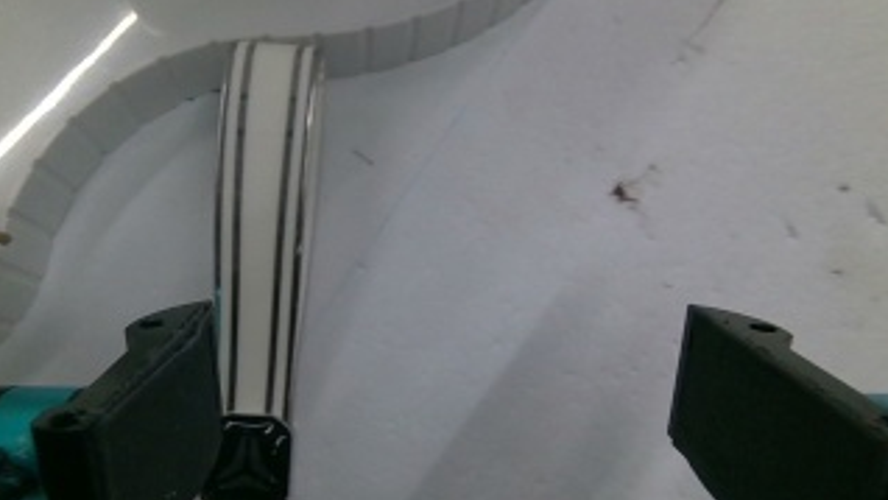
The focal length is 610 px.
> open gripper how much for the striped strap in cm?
1.6 centimetres
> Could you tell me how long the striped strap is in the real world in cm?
7.3 centimetres
